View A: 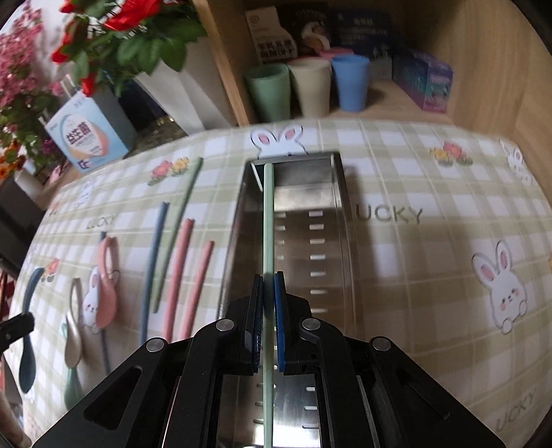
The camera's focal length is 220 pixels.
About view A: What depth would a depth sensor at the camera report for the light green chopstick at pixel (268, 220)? 14 centimetres
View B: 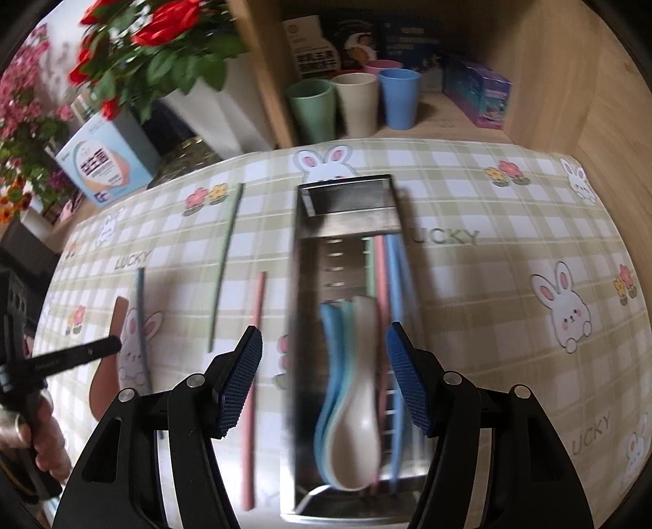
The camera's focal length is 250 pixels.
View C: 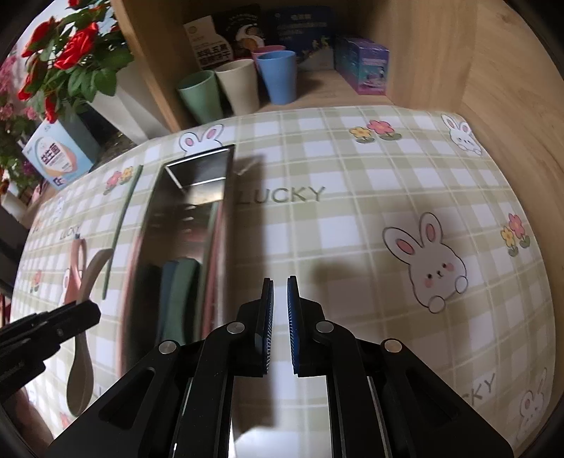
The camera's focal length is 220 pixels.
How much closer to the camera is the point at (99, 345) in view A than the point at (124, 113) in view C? 10 centimetres
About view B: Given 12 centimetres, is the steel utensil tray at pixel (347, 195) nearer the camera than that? No
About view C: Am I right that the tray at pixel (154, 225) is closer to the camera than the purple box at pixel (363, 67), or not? Yes
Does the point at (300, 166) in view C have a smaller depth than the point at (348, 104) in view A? Yes
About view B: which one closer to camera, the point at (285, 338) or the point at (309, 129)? The point at (285, 338)
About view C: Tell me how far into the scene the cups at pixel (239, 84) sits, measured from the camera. 31 centimetres
